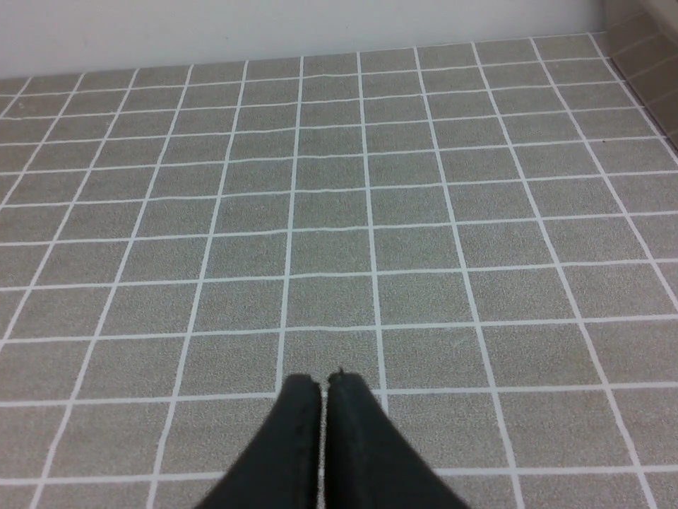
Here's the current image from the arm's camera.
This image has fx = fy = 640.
Operator: What's the camera's distance to the spot at pixel column 472, row 466? I need it in cm.
Robot: 25.6 cm
Operator: Distance of the spot at pixel column 620, row 218 from the lens? I need it in cm.
Robot: 36.9 cm
Operator: Depth estimate for the spot at pixel column 77, row 486, please. I need it in cm.
Robot: 25.5 cm
Operator: Depth of the spot at pixel column 664, row 276 from the viewer? I need it in cm.
Robot: 33.2 cm
Operator: Where along the depth axis is the spot at pixel column 61, row 284, counting from the camera? I need it in cm.
Robot: 34.8 cm
